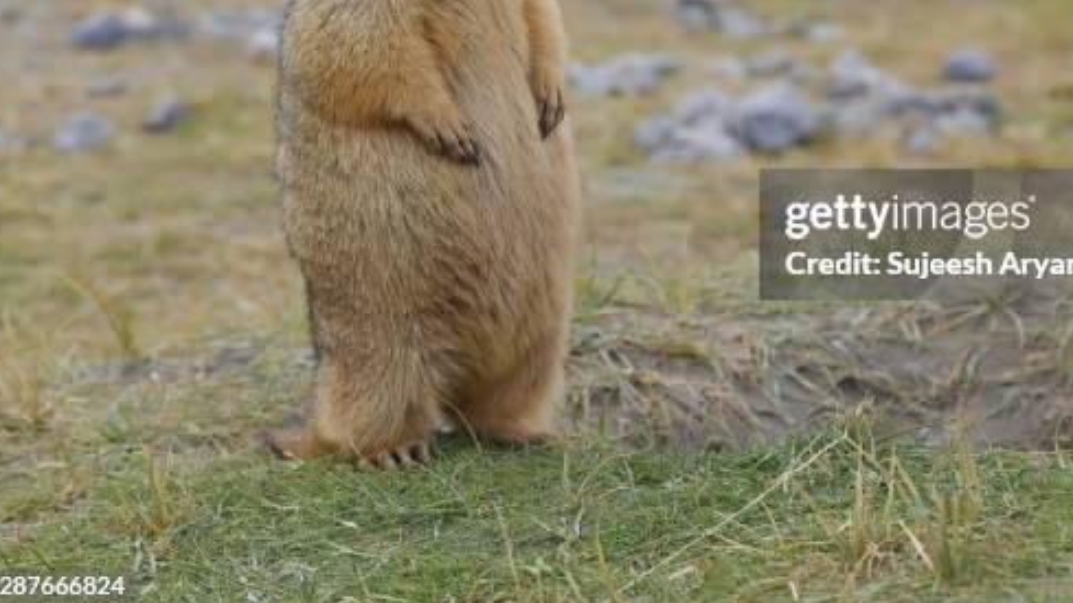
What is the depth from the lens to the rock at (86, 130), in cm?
930.5
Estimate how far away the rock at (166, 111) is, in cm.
953.1
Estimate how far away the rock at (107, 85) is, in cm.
989.8
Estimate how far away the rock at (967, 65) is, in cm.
1025.0
